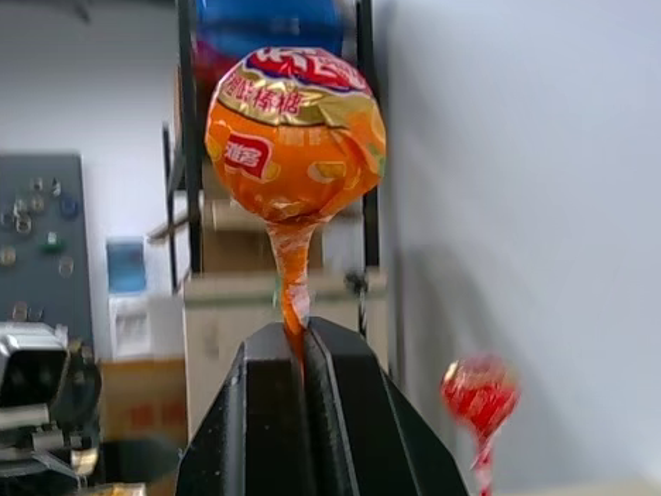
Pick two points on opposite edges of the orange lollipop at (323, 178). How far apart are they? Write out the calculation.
Physical size: about 2.6 cm
Endpoints: (250, 211), (385, 151)
Size in pixels = sqrt((385 - 250)^2 + (211 - 151)^2) = 148 px
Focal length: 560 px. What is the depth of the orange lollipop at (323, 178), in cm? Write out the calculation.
Depth = focal length * physical size / size in pixels = 560 * 2.6 / 148 = 9.8 cm
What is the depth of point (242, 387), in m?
0.07
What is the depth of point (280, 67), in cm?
9.4
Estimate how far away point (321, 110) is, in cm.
9.1
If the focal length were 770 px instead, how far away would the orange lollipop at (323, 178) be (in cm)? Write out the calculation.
Depth = focal length * physical size / size in pixels = 770 * 2.6 / 148 = 13.5 cm
